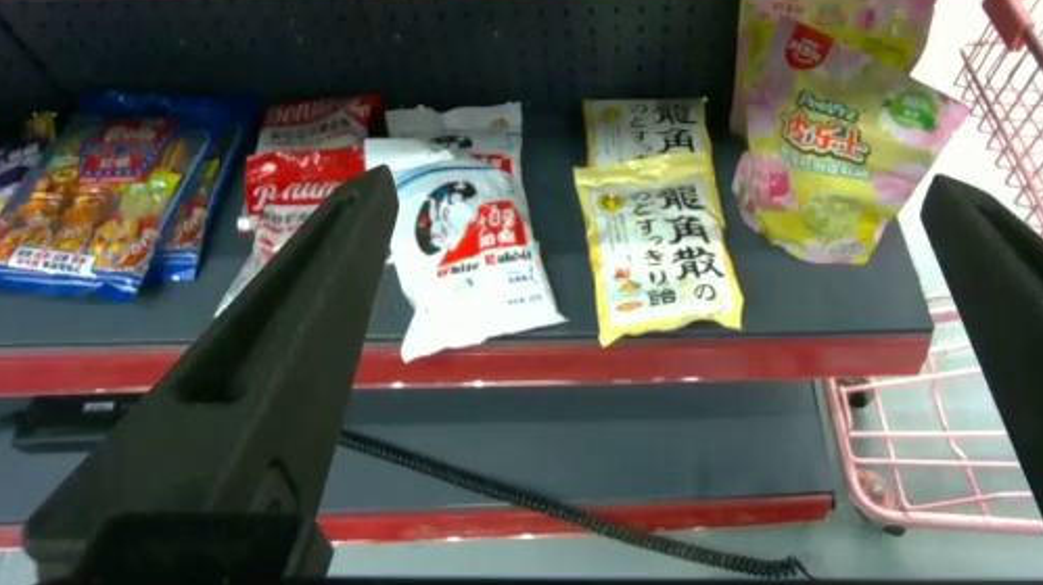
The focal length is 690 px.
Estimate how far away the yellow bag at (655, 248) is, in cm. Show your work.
Actual size ≈ 12.1 cm
Edges: (590, 258), (723, 238)
Size in the image = √((723 − 590)² + (258 − 238)²) = 134 px
Depth = focal length × actual size / size in the image = 690 × 12.1 / 134 = 62.3 cm
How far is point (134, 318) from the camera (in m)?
0.59
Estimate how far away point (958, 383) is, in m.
1.09
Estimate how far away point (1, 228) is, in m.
0.61
